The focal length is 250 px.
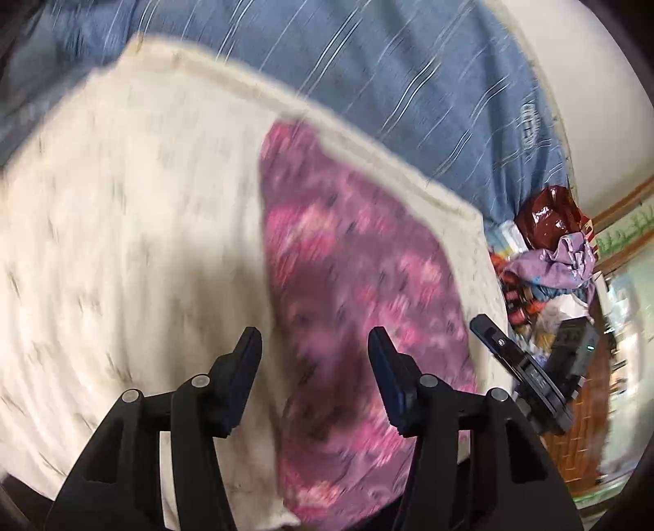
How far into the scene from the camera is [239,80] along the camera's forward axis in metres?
0.265

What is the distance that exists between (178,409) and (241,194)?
164mm

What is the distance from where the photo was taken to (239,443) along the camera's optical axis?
109mm

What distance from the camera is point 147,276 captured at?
122 mm

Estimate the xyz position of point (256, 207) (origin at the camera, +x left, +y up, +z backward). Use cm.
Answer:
(4.7, 4.8, -18.9)

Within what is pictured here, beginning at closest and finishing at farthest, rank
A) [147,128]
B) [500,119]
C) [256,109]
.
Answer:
[147,128], [256,109], [500,119]

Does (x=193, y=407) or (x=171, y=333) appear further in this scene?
(x=171, y=333)

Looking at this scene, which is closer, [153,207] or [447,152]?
[153,207]

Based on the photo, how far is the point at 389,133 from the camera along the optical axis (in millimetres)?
366

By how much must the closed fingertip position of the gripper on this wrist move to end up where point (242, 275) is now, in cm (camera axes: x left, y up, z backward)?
(4.8, 3.1, -2.9)

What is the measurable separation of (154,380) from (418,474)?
128mm

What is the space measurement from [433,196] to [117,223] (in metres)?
0.492

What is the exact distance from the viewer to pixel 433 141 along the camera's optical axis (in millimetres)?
380

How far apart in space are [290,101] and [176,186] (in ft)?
0.821

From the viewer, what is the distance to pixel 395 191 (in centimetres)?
36.8

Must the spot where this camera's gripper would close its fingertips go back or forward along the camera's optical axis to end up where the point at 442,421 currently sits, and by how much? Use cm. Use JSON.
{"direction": "back", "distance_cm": 7.6}

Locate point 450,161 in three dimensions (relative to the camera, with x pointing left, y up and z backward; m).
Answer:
(-0.263, 0.214, -0.415)

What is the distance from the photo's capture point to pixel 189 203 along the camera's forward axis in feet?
0.513

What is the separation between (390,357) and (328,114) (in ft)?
1.213

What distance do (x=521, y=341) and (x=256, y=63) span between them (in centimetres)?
82.2

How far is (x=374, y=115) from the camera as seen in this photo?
13.32 inches

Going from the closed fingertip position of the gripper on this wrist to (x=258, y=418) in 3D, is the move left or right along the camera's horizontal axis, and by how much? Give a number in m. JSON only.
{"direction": "left", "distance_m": 0.033}

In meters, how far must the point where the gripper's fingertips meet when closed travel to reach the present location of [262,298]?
0.049

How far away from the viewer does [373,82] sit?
11.58 inches

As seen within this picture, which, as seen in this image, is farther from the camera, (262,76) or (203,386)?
(262,76)

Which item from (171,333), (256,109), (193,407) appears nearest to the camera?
(193,407)

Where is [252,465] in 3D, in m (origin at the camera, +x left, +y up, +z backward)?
(0.036, -0.110, -0.106)
